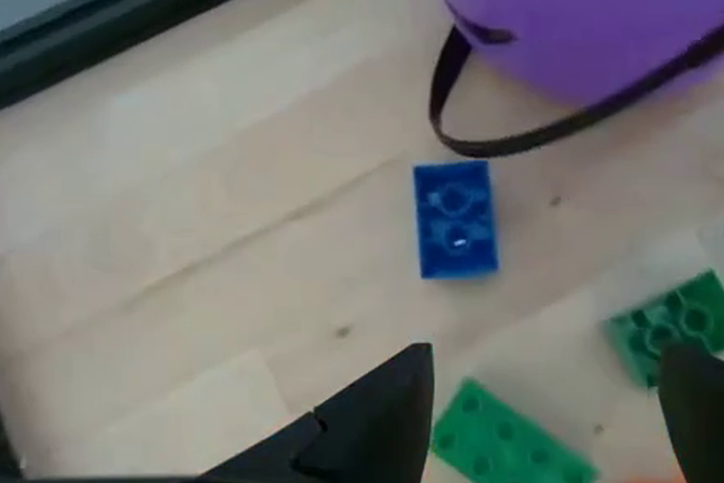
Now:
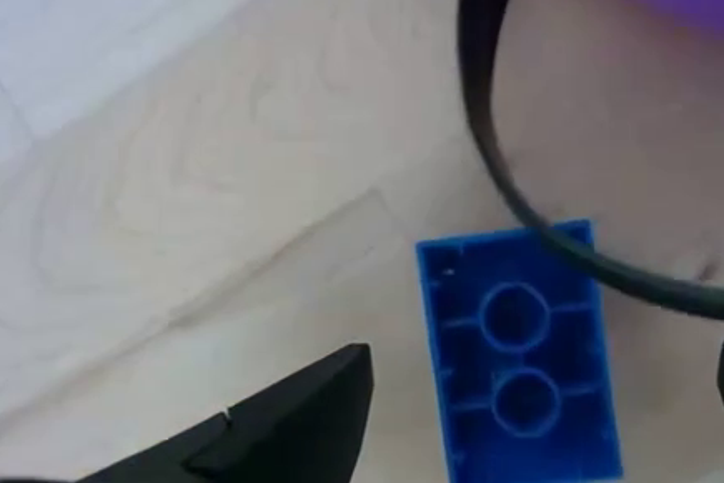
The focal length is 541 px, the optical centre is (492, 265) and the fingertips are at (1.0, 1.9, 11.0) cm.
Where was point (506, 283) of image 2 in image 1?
[451, 184]
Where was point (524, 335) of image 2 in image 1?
[457, 207]
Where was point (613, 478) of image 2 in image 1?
[492, 266]
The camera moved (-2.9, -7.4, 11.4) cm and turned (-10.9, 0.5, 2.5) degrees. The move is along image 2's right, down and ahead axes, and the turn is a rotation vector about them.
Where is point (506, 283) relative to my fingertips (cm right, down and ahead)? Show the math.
In image 1: (451, 184)
Lens distortion: small
Without the rotation = (451, 184) rotated by (10.9, -0.5, -2.5) degrees = (438, 76)
Shift in y = 76 - 283 = -207 px
Pixels from centre = 76 - 265 = -189 px
Depth = (focal length · move down - pixels from centre · move ahead) / shift = (541 · (-7.4) - (-189) · 11.4) / (-207) = (-4003.4 - (-2154.6)) / (-207) = -1848.8 / (-207) = 8.9 cm
Right of the camera = (x - centre x) · depth / focal length = (506 - 492) · 8.9 / 541 = 0.2 cm
Down from the camera = (y - centre y) · depth / focal length = (283 - 265) · 8.9 / 541 = 0.3 cm
Offset = (right, down, depth) - fingertips = (0.2, 0.3, 8.9) - (1.0, 1.9, 11.0) = (-0.8, -1.6, -2.1) cm
Between the fingers? no
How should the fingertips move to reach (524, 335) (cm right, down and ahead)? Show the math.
In image 1: (457, 207)
Lens distortion: small
Without the rotation = (457, 207) rotated by (10.9, -0.5, -2.5) degrees = (446, 101)
Shift in y = 101 - 335 = -234 px
Pixels from centre = 101 - 265 = -164 px
Depth = (focal length · move down - pixels from centre · move ahead) / shift = (541 · (-7.4) - (-164) · 11.4) / (-234) = (-4003.4 - (-1869.6)) / (-234) = -2133.8 / (-234) = 9.1 cm
Right of the camera = (x - centre x) · depth / focal length = (524 - 492) · 9.1 / 541 = 0.5 cm
Down from the camera = (y - centre y) · depth / focal length = (335 - 265) · 9.1 / 541 = 1.2 cm
Offset = (right, down, depth) - fingertips = (0.5, 1.2, 9.1) - (1.0, 1.9, 11.0) = (-0.5, -0.7, -1.9) cm
Between the fingers? maybe
